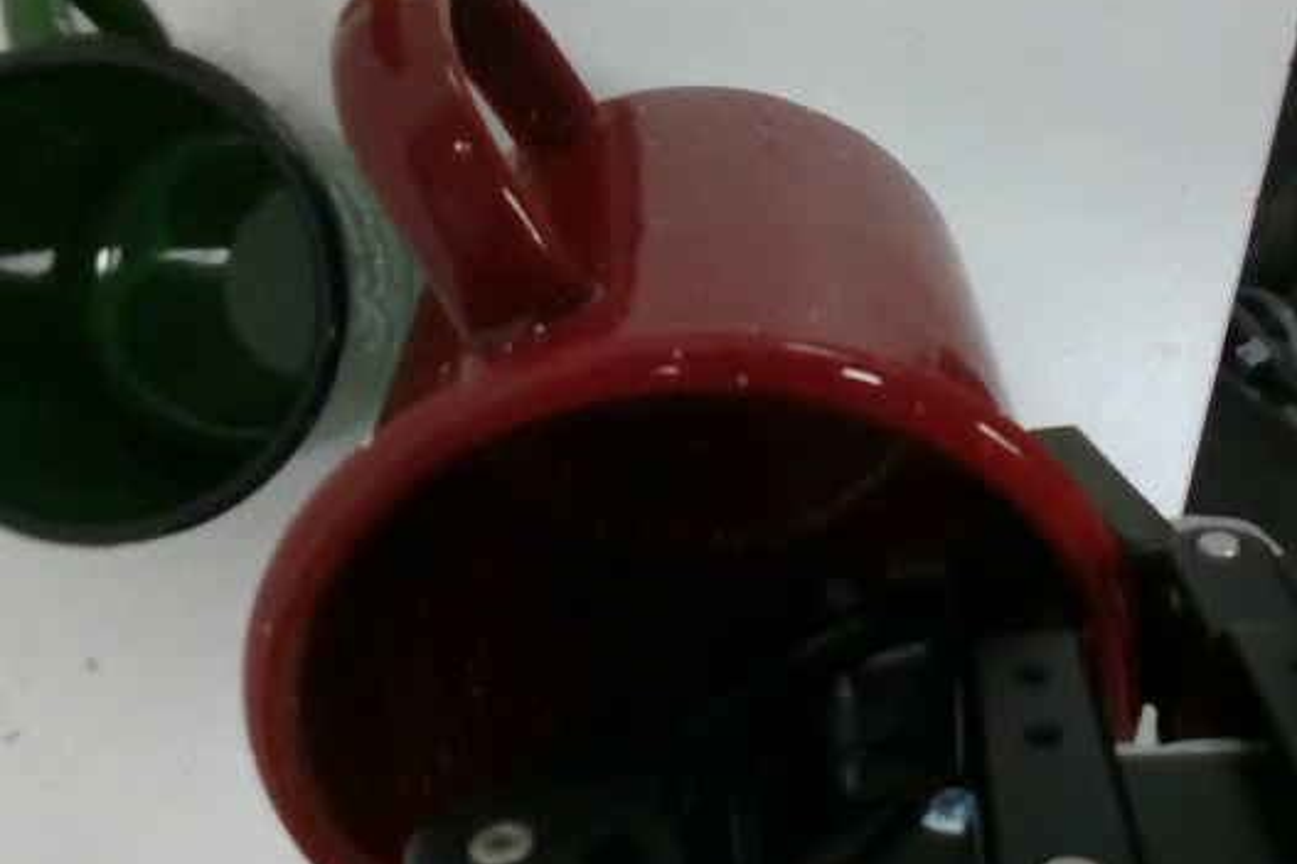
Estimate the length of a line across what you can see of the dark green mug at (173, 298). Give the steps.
Actual size ≈ 9.0 cm
Edges: (173, 48), (173, 530)
Size in the image = 530 - 48 = 482 px
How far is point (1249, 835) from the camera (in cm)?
10.8
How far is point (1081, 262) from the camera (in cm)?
34.5
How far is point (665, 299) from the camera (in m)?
0.138
